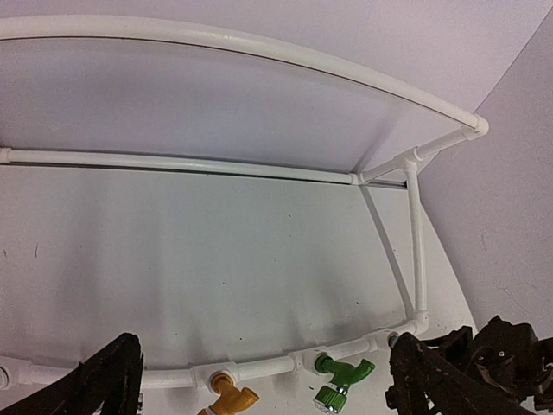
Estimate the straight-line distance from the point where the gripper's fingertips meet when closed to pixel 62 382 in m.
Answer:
0.068

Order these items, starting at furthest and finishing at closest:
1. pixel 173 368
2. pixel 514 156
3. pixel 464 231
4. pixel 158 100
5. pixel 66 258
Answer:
pixel 464 231 > pixel 514 156 > pixel 158 100 > pixel 66 258 > pixel 173 368

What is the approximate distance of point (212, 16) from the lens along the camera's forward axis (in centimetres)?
38.8

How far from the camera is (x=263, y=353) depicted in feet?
1.378

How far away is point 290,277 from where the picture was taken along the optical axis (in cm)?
52.1

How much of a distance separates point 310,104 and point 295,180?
0.187 m

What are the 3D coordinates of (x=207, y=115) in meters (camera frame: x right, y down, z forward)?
(-0.117, -0.166, 0.540)

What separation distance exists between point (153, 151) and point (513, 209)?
865mm

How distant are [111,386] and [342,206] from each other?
0.655 meters

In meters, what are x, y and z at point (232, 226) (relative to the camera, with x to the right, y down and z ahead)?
(-0.067, 0.044, 0.547)

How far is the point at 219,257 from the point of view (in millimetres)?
500

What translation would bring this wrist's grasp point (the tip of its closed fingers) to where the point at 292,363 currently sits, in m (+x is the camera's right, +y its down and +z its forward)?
(0.035, 0.191, 0.304)

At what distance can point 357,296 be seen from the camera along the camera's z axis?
0.542 metres

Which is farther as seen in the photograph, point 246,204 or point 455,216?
point 455,216

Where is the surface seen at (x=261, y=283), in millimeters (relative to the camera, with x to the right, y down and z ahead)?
(-13, 139, 496)

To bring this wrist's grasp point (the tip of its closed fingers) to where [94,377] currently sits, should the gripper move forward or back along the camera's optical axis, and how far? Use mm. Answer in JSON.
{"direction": "back", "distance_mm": 31}

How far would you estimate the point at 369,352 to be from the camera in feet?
1.550

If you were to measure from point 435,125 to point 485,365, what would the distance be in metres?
0.630

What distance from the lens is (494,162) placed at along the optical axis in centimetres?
61.6

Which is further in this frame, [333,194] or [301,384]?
[333,194]

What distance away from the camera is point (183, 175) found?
1.908 ft

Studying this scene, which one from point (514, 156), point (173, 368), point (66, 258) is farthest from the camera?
point (514, 156)

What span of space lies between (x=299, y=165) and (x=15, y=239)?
0.631 metres

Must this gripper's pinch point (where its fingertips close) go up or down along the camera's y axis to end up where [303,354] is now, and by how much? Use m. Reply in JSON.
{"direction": "down", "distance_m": 0.179}

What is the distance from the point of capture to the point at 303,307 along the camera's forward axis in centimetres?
49.3

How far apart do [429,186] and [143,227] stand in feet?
2.639
